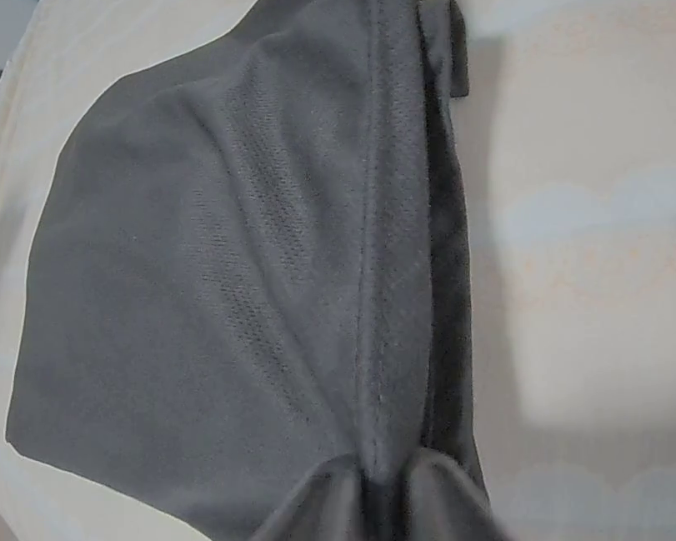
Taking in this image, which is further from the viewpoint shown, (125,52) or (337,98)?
(125,52)

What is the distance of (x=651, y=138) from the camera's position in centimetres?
9.8

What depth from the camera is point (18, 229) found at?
0.39 metres

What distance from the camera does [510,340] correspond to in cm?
11.0

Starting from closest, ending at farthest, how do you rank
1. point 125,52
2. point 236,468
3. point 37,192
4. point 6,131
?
point 236,468 → point 125,52 → point 37,192 → point 6,131

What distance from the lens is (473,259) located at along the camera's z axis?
12.1 centimetres

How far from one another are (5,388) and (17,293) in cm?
8.4

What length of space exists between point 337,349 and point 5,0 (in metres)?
2.77

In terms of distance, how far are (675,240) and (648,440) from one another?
50mm

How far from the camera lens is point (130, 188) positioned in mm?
203

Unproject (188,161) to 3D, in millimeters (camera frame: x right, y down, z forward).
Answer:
(-65, -46, 179)

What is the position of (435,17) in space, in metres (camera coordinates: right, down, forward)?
(0.030, -0.079, 0.121)

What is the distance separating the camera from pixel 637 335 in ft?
0.30

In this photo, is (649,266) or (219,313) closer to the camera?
(649,266)

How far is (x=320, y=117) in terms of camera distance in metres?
0.14

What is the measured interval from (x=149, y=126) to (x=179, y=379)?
0.12 m

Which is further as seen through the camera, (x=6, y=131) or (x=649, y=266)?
(x=6, y=131)

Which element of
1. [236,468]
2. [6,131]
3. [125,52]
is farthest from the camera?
[6,131]

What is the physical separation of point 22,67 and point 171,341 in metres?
0.88

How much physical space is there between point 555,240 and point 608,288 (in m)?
0.02

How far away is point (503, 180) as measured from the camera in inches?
4.77

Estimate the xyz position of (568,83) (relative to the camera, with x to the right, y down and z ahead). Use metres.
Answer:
(0.071, -0.057, 0.114)

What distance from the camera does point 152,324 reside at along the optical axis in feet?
0.58
